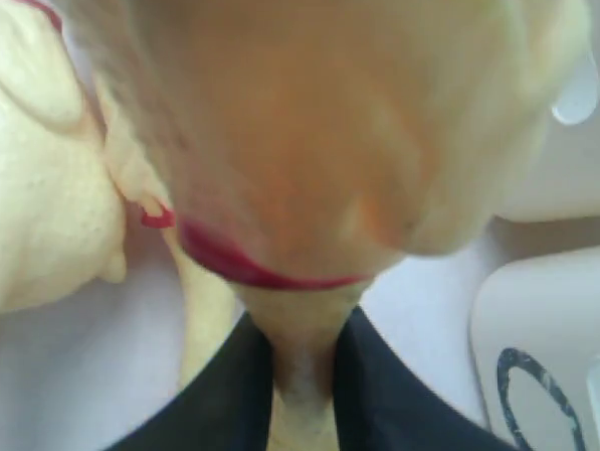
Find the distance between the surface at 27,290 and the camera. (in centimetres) 19.6
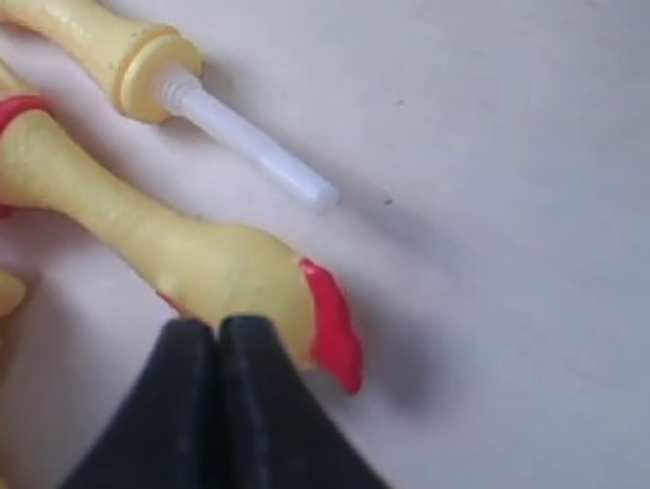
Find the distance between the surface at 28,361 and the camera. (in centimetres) 38.2
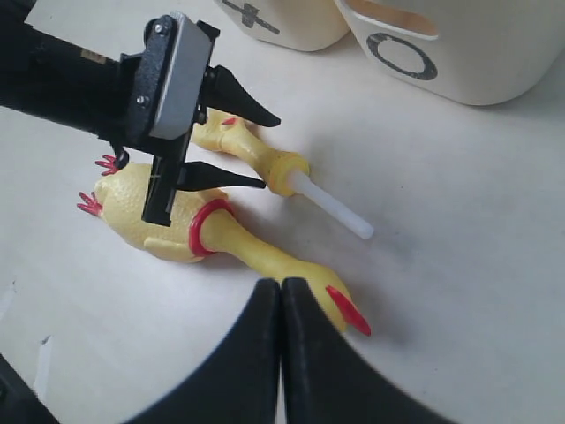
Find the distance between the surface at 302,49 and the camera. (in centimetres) 43.1
